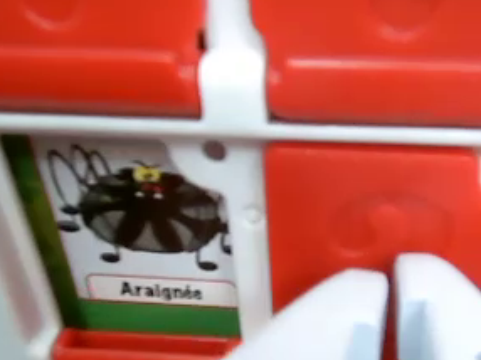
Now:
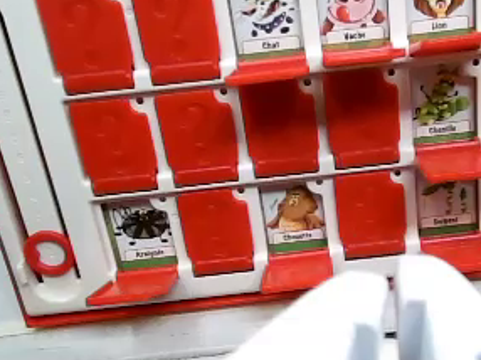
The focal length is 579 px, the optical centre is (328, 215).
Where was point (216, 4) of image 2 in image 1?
out of view
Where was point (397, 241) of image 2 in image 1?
out of view
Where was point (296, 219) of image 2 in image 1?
out of view
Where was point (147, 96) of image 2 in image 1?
out of view
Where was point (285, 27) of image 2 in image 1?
out of view
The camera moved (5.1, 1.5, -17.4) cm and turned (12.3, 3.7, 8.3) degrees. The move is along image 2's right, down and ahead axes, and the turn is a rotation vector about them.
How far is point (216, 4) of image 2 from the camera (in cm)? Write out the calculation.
Match in image 1: out of view, so can't triangulate
Depth by eye ≈ 21.1 cm
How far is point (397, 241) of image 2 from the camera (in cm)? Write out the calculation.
Match in image 1: out of view, so can't triangulate
Depth by eye ≈ 24.3 cm
